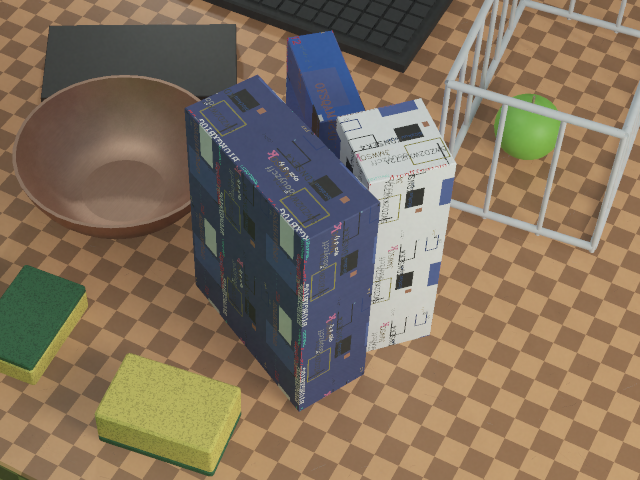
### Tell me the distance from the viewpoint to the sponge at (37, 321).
That's 1.090 metres.

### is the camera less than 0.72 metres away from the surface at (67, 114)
No

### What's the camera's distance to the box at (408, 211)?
That's 0.991 metres.

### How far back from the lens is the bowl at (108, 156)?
1.234 metres, roughly.

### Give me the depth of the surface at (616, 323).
Approximately 1.140 metres.

